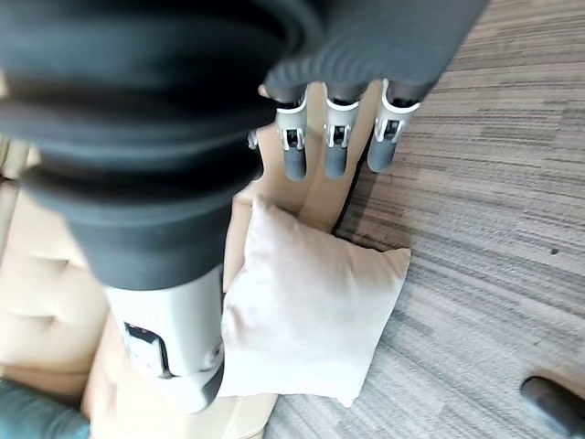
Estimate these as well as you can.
The direct distance between the surface at (404, 170) and the surface at (57, 270) works out to 1029 millimetres.
Relative to the camera, the surface at (352, 299) sits at a depth of 581 millimetres.
Seen from the camera, the surface at (461, 287) lies at a depth of 568 millimetres.
Depth-wise, of the surface at (264, 328) and the surface at (404, 170), the nearer is the surface at (264, 328).
From the surface at (352, 299) to the surface at (434, 285) it is 174 millimetres.
The range from the camera to the surface at (57, 270) is 887 millimetres.
Seen from the camera, the surface at (289, 363) lies at a depth of 584 millimetres.
The surface at (434, 285) is at a depth of 594 millimetres.
